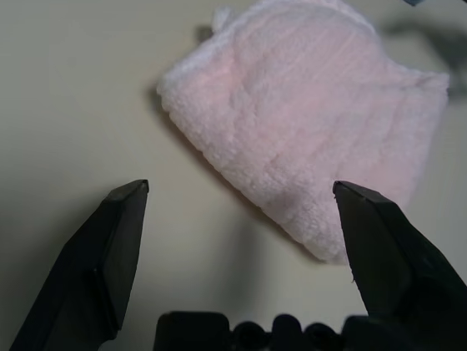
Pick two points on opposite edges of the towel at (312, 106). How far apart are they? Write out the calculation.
True span ≈ 15.3 cm
Edges: (214, 20), (412, 194)
Span in the image = √((412 - 214)² + (194 - 20)²) = 264 px
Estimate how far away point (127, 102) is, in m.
0.174
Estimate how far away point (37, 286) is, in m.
0.123
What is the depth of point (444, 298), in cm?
7.2
